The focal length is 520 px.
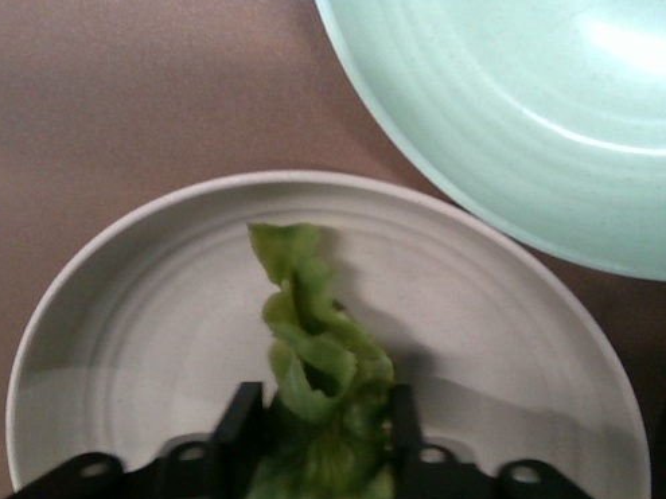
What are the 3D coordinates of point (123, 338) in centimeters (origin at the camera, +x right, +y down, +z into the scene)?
(-6.8, 2.9, 17.4)

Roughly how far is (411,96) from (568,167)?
0.046 meters

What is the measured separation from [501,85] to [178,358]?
131 mm

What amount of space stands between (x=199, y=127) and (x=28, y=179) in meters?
0.063

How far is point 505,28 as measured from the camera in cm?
13.1

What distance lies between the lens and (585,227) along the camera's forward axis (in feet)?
0.427

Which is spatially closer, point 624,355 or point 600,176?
point 600,176

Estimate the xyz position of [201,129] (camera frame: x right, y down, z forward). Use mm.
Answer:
(-40, -37, 161)

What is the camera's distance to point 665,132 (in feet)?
0.432

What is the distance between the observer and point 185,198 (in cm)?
14.0

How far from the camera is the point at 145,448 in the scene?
0.610 feet

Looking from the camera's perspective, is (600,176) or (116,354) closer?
(600,176)

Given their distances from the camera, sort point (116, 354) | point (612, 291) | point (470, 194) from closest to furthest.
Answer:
point (470, 194)
point (612, 291)
point (116, 354)

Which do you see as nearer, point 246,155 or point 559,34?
point 559,34

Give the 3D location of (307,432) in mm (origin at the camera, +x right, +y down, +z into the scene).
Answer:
(-7, 52, 151)

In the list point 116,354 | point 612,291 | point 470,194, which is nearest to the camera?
point 470,194

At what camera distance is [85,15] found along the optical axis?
15.8 cm

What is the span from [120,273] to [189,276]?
0.020m

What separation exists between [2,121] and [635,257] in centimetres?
19.3

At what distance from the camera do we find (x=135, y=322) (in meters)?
0.172

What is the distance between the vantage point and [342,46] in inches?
4.68

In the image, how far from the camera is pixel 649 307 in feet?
0.502

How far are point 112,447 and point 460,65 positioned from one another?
0.553ft
